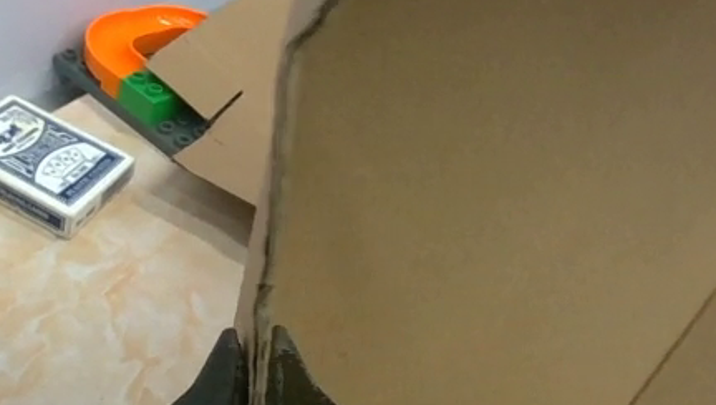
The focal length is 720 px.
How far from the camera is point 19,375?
0.992 feet

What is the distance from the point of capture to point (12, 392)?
29.5cm

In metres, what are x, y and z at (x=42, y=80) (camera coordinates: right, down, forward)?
(-0.218, -0.084, 0.474)

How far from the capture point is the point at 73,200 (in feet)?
1.215

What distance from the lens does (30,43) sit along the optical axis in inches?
17.69

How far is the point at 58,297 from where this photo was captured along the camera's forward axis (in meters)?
0.342

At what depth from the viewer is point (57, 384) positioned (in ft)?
1.008

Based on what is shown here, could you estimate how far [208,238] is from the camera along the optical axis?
1.357ft

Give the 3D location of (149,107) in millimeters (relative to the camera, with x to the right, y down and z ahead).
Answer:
(-134, -61, 451)

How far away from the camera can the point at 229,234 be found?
1.390 feet

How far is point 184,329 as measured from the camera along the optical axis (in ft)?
1.174

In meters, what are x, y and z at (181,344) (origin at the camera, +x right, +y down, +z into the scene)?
(-0.089, 0.072, 0.350)
